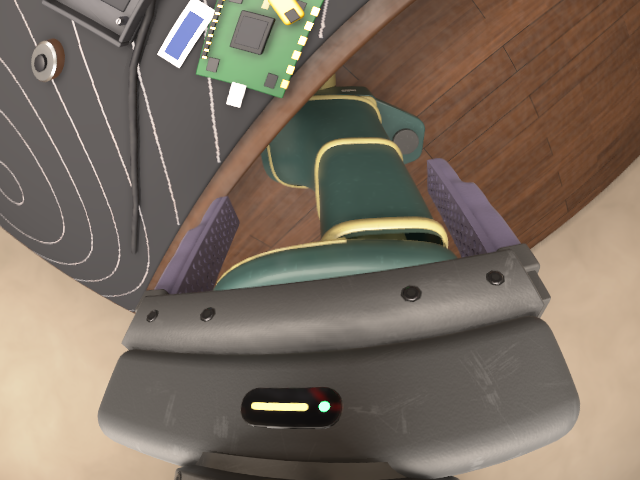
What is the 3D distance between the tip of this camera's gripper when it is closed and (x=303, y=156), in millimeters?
746

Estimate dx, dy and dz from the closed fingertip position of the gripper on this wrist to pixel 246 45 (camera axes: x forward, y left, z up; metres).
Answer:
(0.173, 0.108, 0.251)

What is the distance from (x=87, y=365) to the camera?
4.002 feet

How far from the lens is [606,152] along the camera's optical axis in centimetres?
111.3

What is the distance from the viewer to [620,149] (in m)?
1.075

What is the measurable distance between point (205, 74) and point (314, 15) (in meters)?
0.190

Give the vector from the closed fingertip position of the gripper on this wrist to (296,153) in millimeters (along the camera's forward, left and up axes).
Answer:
(730, 80, 255)

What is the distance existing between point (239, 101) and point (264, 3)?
0.163 m

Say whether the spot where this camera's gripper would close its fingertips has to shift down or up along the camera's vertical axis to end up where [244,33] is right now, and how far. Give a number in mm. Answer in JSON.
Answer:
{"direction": "up", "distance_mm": 265}

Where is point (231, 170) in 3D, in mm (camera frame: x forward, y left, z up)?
(515, 172, 135)

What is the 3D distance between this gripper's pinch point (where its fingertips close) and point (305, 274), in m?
0.207

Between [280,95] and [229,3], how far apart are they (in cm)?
17.3

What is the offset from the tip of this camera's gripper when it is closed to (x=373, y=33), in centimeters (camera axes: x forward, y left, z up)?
(20.0, -8.0, 29.6)

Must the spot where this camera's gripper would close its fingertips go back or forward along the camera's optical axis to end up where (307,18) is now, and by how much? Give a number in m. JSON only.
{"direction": "forward", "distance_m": 0.165}

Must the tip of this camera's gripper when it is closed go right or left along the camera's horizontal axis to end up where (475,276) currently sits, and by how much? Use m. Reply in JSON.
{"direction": "right", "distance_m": 0.032}

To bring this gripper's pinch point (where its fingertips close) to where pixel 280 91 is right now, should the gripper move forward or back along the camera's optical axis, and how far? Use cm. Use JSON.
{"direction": "forward", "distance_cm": 24.4}

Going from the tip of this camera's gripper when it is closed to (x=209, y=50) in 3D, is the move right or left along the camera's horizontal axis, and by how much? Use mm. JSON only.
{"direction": "left", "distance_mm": 169}

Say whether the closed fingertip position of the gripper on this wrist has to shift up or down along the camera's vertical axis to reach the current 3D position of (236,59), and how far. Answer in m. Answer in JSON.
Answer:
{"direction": "up", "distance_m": 0.248}

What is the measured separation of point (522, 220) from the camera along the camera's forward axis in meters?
1.526

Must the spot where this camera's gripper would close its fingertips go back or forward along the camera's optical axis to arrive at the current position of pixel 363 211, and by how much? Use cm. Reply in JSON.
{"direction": "forward", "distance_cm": 27.6}
